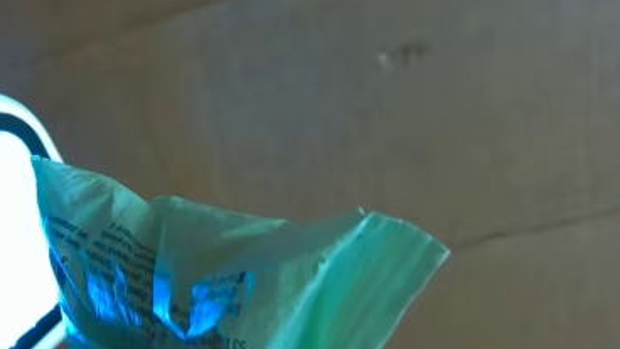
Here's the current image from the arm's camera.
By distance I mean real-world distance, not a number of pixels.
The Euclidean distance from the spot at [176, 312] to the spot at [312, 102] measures 18 cm.
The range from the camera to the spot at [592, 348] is 29 cm.
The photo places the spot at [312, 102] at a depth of 26 cm.
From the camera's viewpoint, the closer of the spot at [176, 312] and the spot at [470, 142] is the spot at [176, 312].
